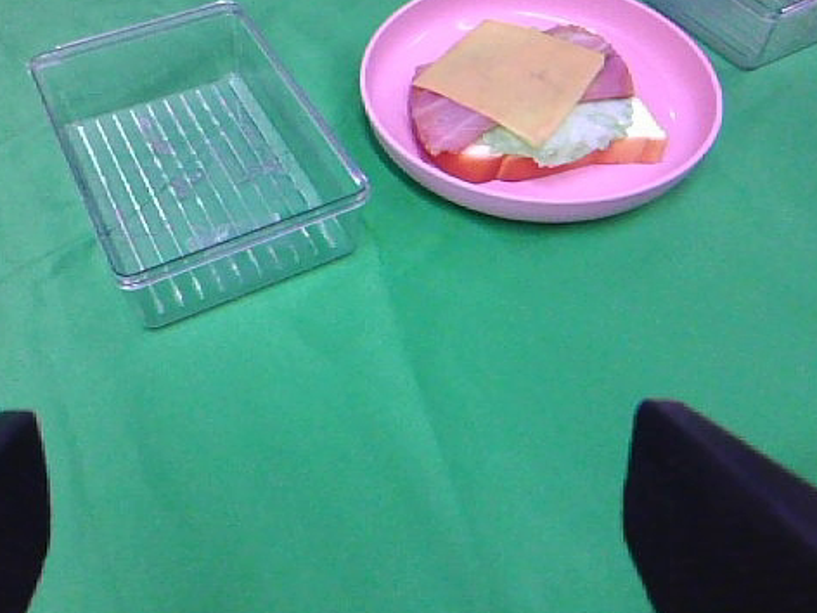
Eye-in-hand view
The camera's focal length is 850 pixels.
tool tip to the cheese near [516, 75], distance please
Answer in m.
About 0.424 m.
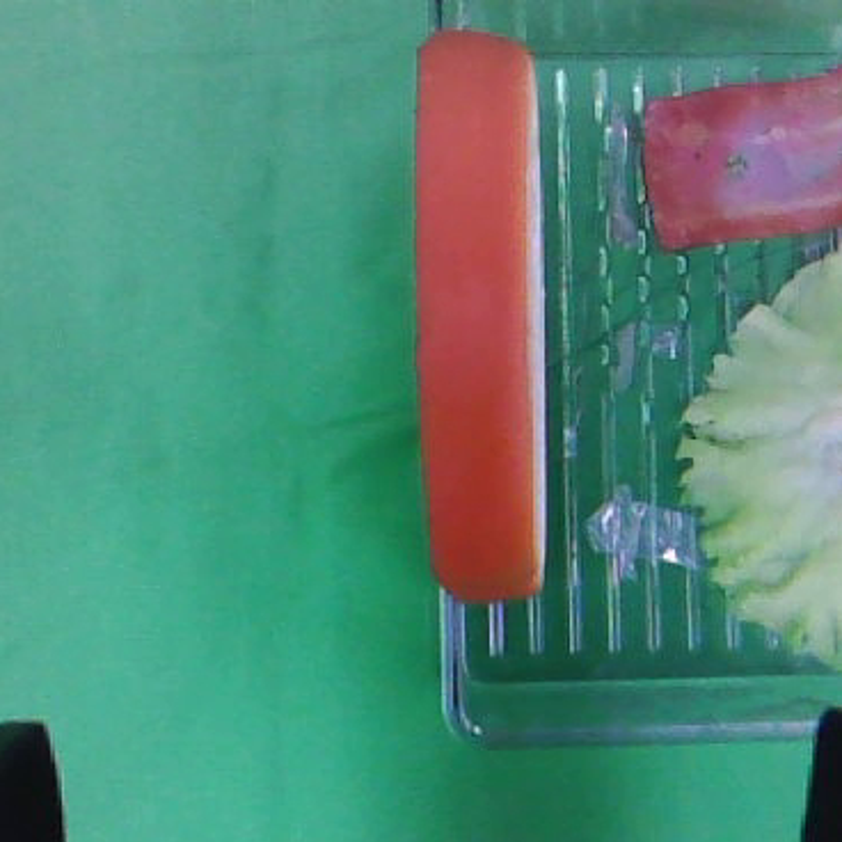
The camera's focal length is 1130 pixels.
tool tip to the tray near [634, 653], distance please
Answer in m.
About 0.199 m.
